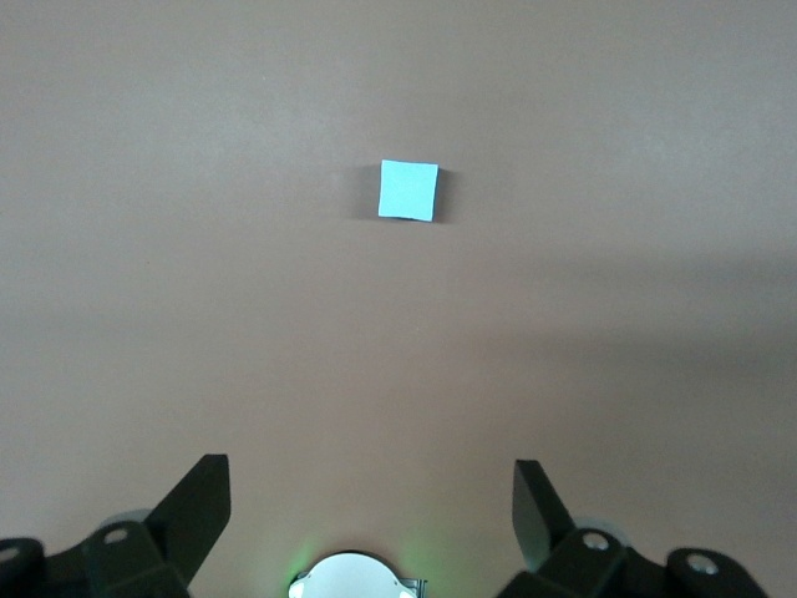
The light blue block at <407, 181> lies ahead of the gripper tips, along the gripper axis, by 37 cm.
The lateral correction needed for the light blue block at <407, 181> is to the right.
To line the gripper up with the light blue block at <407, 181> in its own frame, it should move 2 cm right and 16 cm up.
